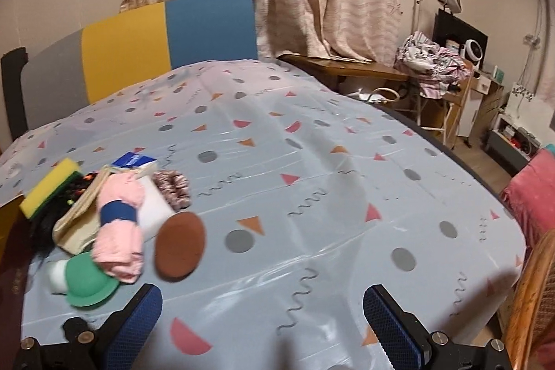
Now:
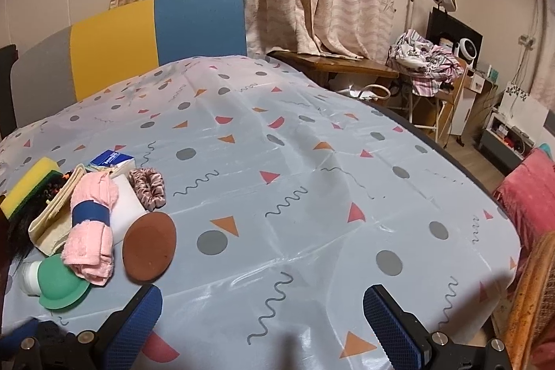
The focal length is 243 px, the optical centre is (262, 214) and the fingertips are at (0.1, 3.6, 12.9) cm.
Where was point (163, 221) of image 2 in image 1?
[193, 221]
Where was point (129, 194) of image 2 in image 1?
[155, 194]
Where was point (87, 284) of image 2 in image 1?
[116, 281]
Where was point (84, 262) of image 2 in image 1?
[116, 260]
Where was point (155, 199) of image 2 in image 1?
[181, 200]
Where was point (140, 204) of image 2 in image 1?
[167, 204]
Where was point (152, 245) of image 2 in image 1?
[184, 243]
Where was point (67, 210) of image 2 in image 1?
[93, 210]
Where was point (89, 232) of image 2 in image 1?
[120, 231]
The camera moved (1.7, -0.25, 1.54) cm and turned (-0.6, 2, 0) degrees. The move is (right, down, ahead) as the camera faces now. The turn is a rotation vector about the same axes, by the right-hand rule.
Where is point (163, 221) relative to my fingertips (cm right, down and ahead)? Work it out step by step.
Same point in image 1: (193, 221)
Lens distortion: too large to triangulate
Depth by eye ≈ 20.5 cm
Right of the camera ≈ -8.8 cm
Down from the camera ≈ 0.6 cm
Offset = (right, down, depth) - fingertips = (-8.8, 0.6, 20.5) - (0.1, 3.6, 12.9) = (-8.9, -3.0, 7.6) cm
Between the fingers? no
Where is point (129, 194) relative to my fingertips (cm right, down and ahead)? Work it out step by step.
Same point in image 1: (155, 194)
Lens distortion: too large to triangulate
Depth by eye ≈ 24.9 cm
Right of the camera ≈ -15.3 cm
Down from the camera ≈ -2.4 cm
Offset = (right, down, depth) - fingertips = (-15.3, -2.4, 24.9) - (0.1, 3.6, 12.9) = (-15.4, -6.0, 12.0) cm
Between the fingers? no
